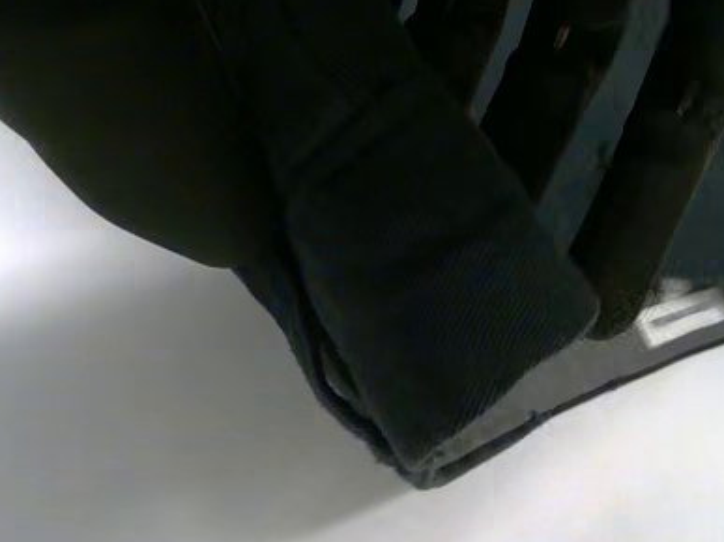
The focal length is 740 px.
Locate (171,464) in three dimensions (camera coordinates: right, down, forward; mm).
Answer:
(-58, 59, 220)

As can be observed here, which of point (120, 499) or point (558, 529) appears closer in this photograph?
point (120, 499)

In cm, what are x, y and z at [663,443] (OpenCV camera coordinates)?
(12.7, 7.3, 30.5)

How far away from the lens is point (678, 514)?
29.6cm

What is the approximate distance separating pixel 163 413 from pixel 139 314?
0.032 m

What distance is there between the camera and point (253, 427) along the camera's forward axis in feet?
0.769

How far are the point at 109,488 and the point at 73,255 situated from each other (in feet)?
0.240

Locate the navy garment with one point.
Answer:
(431, 301)

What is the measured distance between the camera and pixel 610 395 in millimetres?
302

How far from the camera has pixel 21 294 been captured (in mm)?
220

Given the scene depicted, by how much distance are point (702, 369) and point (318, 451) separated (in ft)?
0.631

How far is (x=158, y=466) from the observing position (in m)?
0.218

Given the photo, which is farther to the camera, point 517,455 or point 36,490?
point 517,455

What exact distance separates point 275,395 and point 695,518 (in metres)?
0.186

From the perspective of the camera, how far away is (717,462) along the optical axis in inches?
12.40

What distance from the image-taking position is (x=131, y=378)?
224mm

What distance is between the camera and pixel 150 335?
23.1 cm
